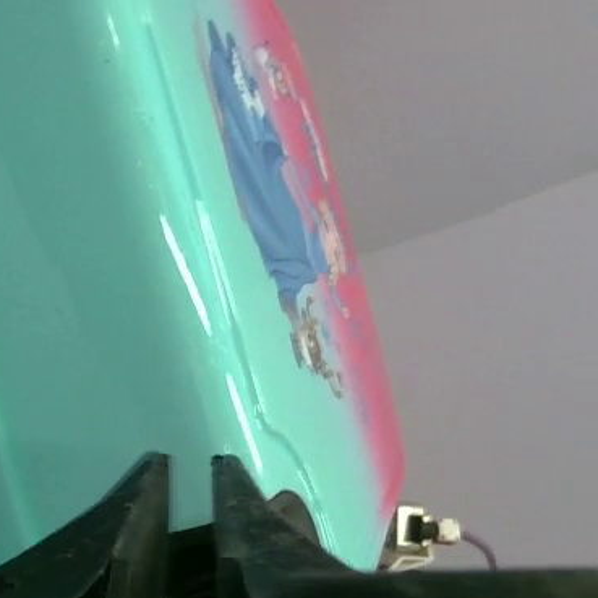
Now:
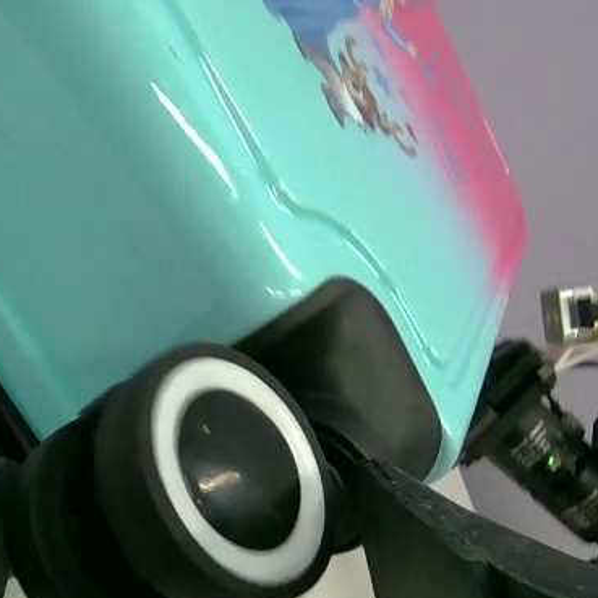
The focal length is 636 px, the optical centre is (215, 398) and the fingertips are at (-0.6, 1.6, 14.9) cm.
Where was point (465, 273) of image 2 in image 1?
[365, 500]
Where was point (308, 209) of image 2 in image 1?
[276, 432]
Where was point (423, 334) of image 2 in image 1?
[336, 548]
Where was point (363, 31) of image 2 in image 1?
[318, 293]
